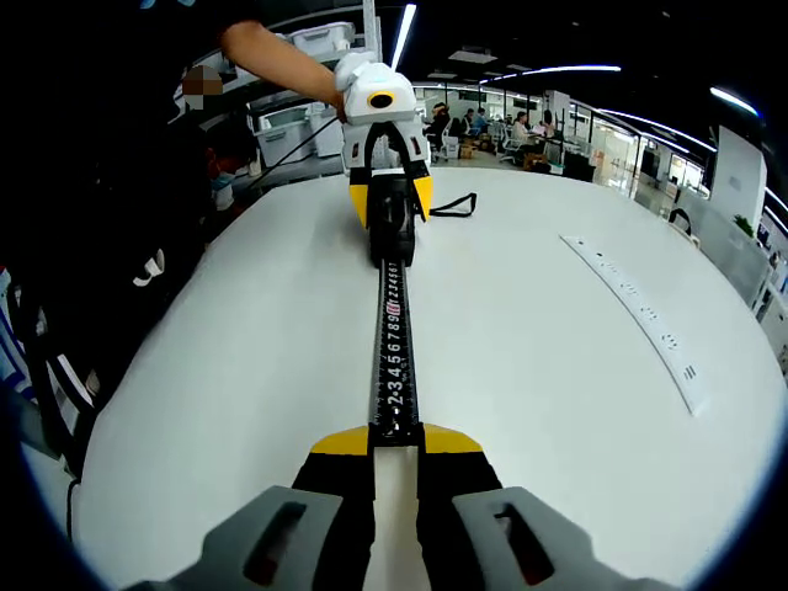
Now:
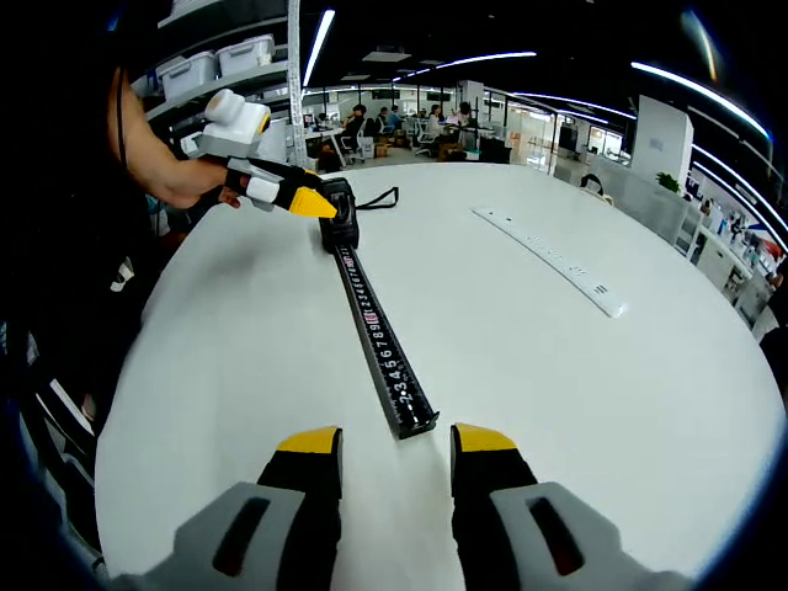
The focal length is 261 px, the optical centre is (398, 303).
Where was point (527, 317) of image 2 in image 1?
[606, 406]
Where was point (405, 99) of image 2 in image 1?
[492, 103]
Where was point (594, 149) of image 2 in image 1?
[674, 179]
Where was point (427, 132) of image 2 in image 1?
[513, 139]
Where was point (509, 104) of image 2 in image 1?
[594, 120]
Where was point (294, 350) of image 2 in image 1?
[300, 395]
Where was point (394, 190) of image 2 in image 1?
[471, 197]
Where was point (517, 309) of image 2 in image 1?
[597, 393]
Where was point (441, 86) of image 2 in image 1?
[528, 94]
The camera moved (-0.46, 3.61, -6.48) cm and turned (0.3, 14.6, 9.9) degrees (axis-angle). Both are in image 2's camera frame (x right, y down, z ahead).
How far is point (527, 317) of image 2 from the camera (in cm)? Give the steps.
Match in image 1: (606, 406)
Lens distortion: too large to triangulate
Depth ~ 22.5 cm
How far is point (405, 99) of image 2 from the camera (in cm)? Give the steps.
Match in image 1: (492, 103)
Lens distortion: too large to triangulate
Depth ~ 479.1 cm
